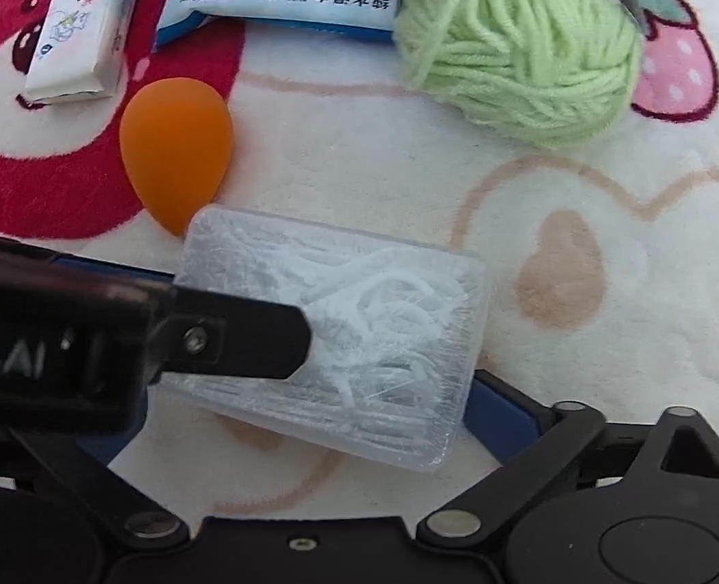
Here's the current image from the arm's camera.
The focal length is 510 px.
| camera-nearest of the spot at [500, 559] and the spot at [389, 295] | the spot at [500, 559] |
| the spot at [71, 123] range from camera | 192 mm |
| estimated depth of the spot at [537, 434] | 94 mm |
| the spot at [332, 33] camera distance | 180 mm |
